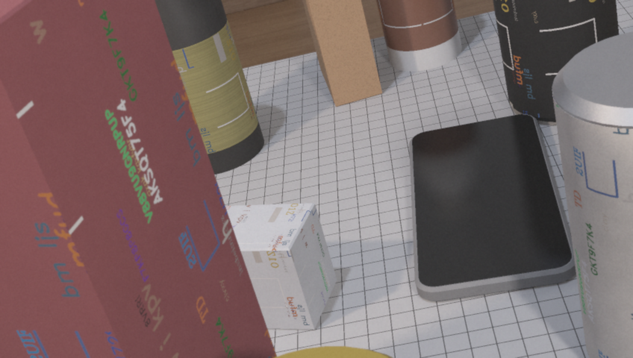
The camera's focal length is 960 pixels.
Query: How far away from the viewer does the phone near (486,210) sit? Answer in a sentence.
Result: The phone near (486,210) has a depth from the camera of 467 mm.
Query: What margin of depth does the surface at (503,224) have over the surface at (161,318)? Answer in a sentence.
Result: From the camera, the surface at (503,224) is more distant than the surface at (161,318) by 187 mm.
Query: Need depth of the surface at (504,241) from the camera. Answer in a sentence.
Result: The distance from the camera to the surface at (504,241) comes out to 443 mm.
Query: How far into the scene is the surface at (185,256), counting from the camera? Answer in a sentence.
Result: Along the camera's viewing axis, the surface at (185,256) is 281 mm out.
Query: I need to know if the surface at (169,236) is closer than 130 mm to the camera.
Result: Nope.
